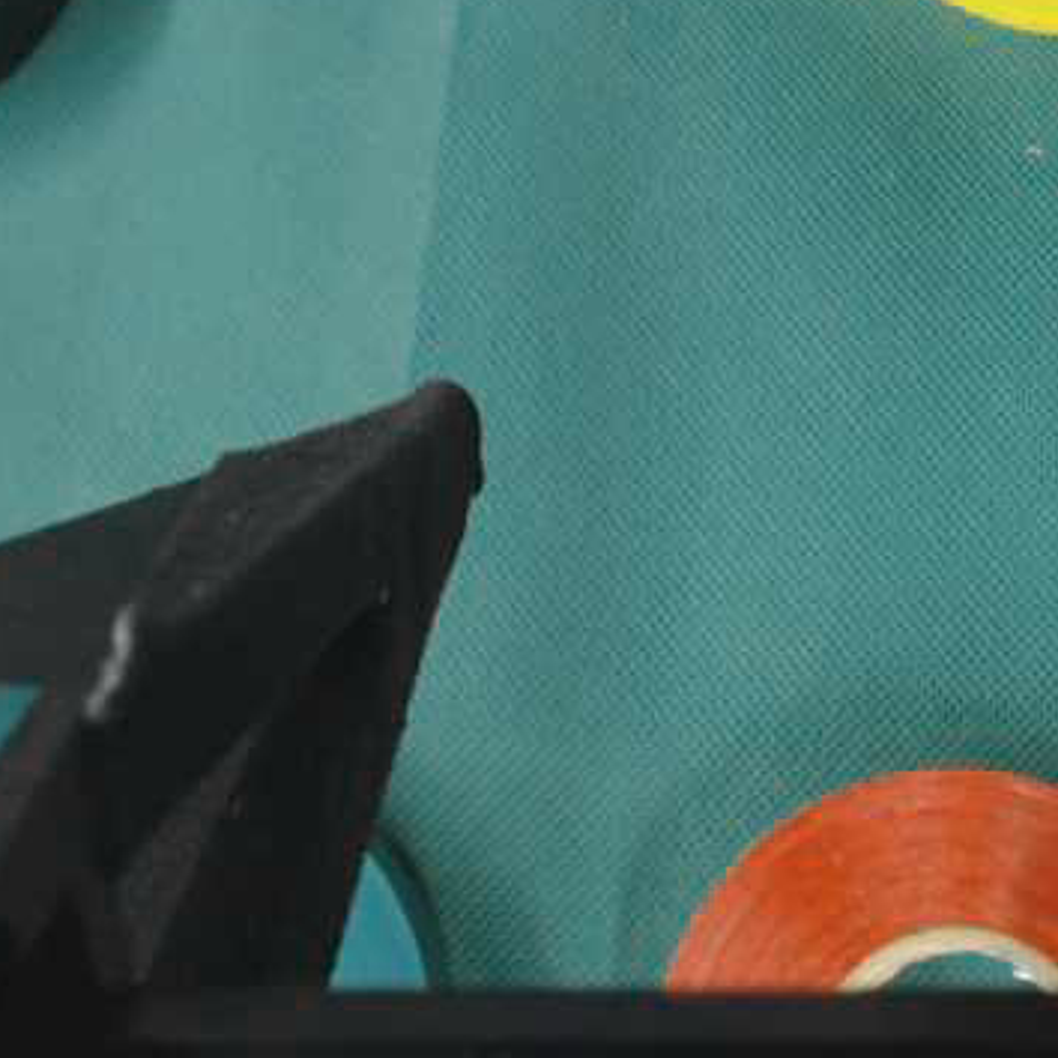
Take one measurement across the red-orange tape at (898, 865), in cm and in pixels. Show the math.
Actual size ~ 2.1 cm
Opposite edges: (936, 772), (936, 951)
Size in pixels = 951 - 772 = 179 px
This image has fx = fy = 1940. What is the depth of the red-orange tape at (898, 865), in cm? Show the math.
Distance from the camera = focal length * actual size / size in pixels = 1940 * 2.1 / 179 = 22.8 cm
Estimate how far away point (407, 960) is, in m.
0.232
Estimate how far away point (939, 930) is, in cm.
23.5
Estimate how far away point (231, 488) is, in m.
0.122
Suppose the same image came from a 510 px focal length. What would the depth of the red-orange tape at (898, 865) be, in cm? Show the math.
Distance from the camera = focal length * actual size / size in pixels = 510 * 2.1 / 179 = 6.0 cm
